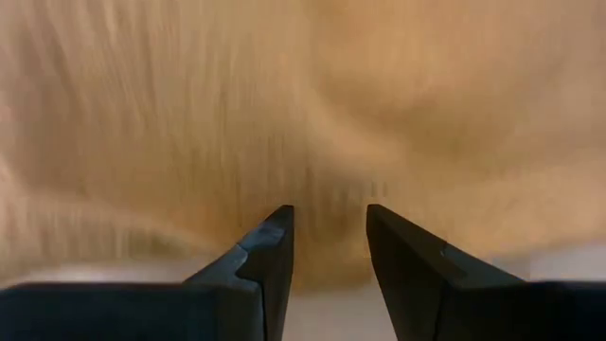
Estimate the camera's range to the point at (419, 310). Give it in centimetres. Looks like 6.9 cm.
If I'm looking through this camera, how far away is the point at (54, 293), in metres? Looks like 0.033 m.
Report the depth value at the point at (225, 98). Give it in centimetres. Somewhere near 11.2 cm.
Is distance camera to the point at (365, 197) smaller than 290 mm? Yes
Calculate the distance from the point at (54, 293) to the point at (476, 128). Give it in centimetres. About 13.1 cm.
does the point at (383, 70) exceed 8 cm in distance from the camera Yes
